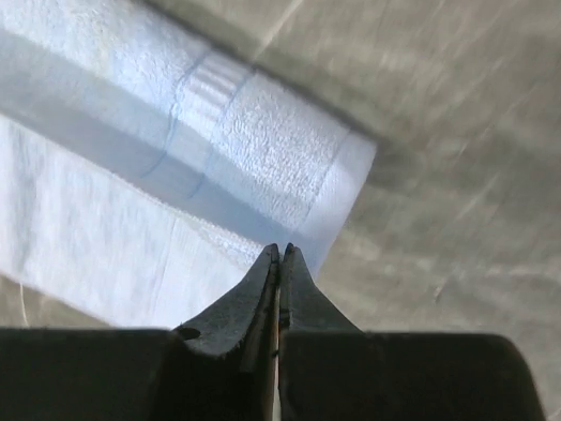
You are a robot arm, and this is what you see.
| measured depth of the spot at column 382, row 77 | 18.3 centimetres |
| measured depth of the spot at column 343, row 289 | 24.8 centimetres |
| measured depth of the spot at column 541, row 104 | 17.0 centimetres |
